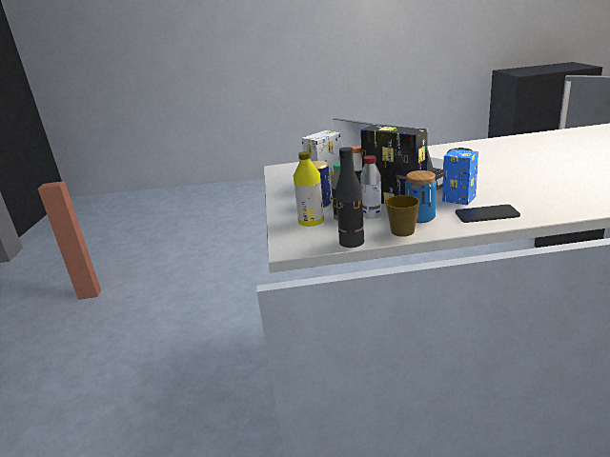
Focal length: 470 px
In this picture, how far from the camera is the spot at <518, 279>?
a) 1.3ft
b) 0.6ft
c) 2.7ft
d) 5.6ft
c

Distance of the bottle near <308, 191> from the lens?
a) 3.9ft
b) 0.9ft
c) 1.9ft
a

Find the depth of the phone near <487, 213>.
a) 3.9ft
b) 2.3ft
a

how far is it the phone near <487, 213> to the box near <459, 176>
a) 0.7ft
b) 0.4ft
b

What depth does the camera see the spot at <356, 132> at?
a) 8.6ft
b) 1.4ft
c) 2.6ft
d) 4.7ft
d

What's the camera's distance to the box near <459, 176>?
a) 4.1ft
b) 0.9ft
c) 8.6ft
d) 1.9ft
a

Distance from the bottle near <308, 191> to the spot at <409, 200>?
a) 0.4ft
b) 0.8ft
b

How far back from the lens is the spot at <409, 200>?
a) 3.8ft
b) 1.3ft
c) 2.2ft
a

